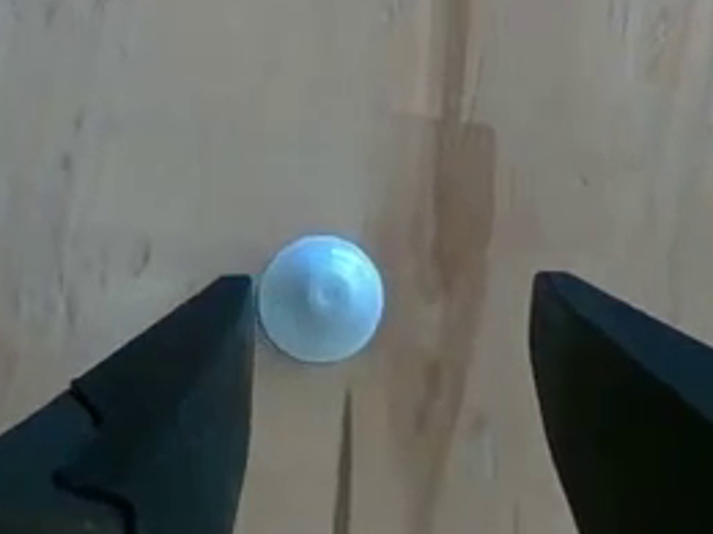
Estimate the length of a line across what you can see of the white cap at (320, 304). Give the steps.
Actual size ≈ 2.1 cm
Endpoints: (320, 236), (320, 362)
Apparent size = 362 − 236 = 126 px
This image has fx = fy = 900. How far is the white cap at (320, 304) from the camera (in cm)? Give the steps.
Distance = focal length × actual size ÷ apparent size = 900 × 2.1 ÷ 126 = 15.0 cm
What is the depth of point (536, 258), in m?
0.160
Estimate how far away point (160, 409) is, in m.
0.071
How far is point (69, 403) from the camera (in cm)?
7.2
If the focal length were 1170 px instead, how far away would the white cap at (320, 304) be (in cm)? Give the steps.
Distance = focal length × actual size ÷ apparent size = 1170 × 2.1 ÷ 126 = 19.5 cm
